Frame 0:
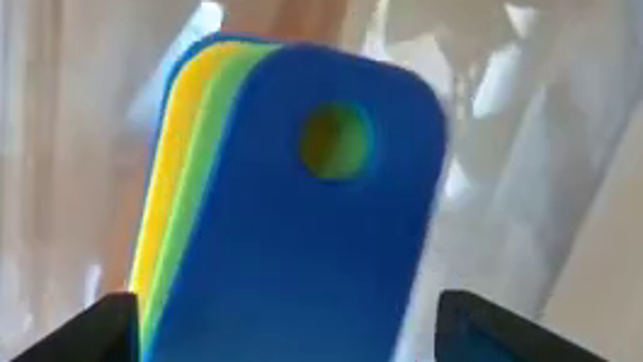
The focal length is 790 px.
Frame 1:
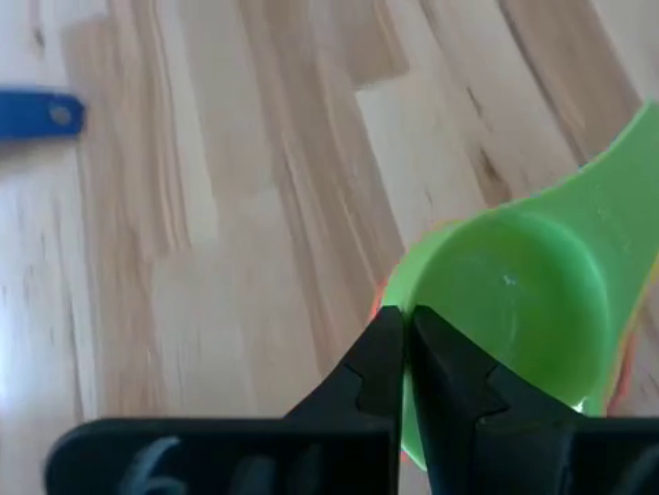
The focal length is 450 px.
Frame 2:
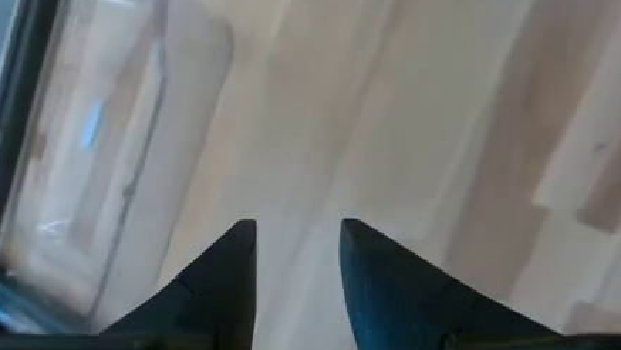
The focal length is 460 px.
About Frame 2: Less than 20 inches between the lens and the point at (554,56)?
Yes
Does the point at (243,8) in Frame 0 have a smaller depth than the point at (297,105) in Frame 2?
Yes
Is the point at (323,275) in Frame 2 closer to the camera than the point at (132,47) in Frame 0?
No
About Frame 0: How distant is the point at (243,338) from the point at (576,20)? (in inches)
3.7 inches
